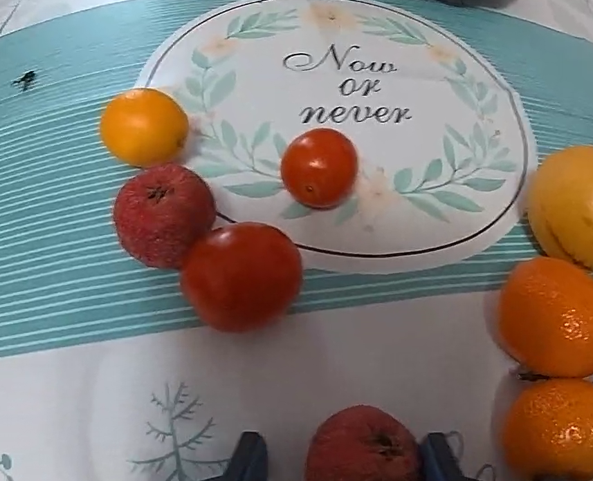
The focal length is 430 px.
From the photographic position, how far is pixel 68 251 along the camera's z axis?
14.4 cm

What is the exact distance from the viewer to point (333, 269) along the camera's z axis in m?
0.15

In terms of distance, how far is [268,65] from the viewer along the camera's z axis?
201mm

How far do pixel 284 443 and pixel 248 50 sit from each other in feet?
0.61

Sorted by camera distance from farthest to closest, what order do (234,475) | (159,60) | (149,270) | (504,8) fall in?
1. (504,8)
2. (159,60)
3. (149,270)
4. (234,475)

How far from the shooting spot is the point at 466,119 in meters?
0.20

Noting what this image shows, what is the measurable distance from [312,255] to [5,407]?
4.86 inches

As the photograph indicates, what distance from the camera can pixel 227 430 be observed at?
11.9 cm

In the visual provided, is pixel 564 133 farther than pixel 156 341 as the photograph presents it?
Yes

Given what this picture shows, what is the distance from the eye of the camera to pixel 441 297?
0.484 feet

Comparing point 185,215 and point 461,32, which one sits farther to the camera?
point 461,32

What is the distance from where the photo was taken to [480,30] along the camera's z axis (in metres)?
0.25

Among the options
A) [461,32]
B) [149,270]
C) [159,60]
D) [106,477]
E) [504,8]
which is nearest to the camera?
[106,477]

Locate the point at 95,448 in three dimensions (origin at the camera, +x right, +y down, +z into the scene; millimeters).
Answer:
(-66, 61, 112)

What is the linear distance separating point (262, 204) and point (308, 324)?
0.162 ft

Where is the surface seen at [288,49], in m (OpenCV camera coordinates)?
(-0.006, -0.102, 0.210)

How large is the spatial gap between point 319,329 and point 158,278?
0.190 feet

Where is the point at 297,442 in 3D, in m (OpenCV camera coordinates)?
(-0.001, 0.061, 0.119)

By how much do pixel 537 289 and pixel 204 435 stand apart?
11.5cm

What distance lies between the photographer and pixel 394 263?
152 millimetres

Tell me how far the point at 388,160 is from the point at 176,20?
0.503ft

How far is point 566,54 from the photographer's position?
264 mm

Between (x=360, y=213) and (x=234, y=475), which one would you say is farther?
(x=360, y=213)
